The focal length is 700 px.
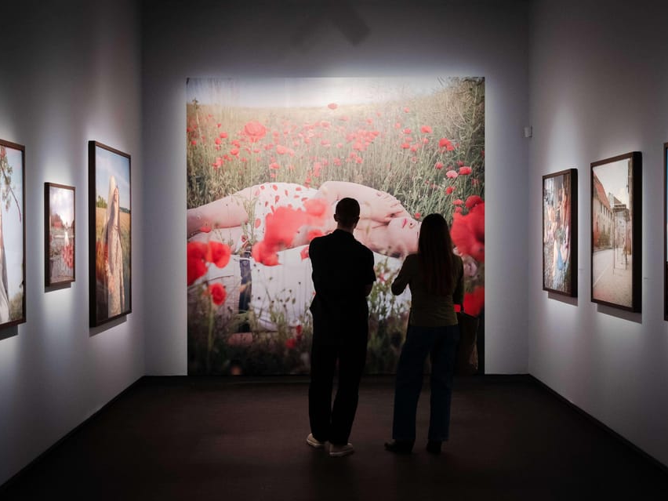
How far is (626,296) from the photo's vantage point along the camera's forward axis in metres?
4.96

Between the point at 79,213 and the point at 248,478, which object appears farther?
the point at 79,213

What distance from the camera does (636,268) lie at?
4787 mm

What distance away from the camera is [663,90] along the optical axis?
4455mm

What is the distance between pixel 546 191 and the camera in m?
6.81

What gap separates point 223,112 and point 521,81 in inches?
127

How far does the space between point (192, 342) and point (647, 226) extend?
4.70m

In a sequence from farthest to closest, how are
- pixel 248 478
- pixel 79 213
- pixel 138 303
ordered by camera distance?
1. pixel 138 303
2. pixel 79 213
3. pixel 248 478

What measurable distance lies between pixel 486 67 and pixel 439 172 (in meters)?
1.25

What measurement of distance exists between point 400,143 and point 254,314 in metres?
2.40

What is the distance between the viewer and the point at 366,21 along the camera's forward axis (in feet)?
24.5

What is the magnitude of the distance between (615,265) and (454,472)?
1.98m

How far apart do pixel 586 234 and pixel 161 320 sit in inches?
173

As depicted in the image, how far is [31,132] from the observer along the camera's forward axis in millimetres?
4670

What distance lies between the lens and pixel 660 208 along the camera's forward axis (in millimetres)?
4517

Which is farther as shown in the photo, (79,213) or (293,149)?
(293,149)

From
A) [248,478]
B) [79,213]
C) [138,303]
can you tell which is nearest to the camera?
[248,478]

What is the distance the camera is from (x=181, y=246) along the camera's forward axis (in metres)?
7.47

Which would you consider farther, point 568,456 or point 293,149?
point 293,149

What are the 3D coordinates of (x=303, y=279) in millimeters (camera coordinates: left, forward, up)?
(329, 7429, -309)

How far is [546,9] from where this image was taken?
6862 millimetres

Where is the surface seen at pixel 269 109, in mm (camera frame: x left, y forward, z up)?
(689, 7443, 1504)

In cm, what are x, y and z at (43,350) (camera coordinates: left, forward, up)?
(201, 487, -69)
